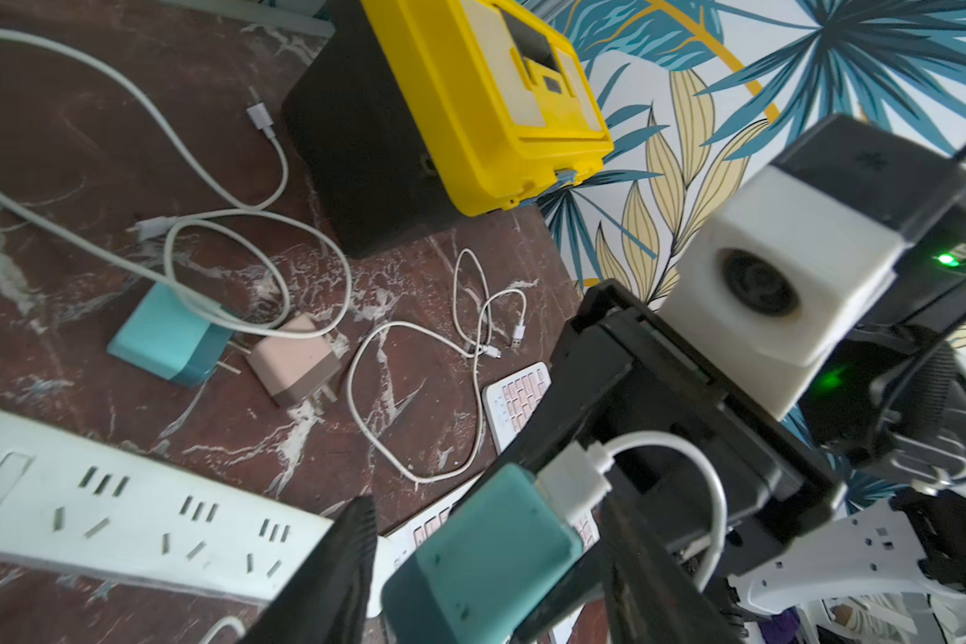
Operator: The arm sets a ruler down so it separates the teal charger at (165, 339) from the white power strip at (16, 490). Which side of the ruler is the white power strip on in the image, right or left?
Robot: left
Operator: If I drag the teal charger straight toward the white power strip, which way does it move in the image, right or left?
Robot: left
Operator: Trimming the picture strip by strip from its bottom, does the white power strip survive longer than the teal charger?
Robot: no
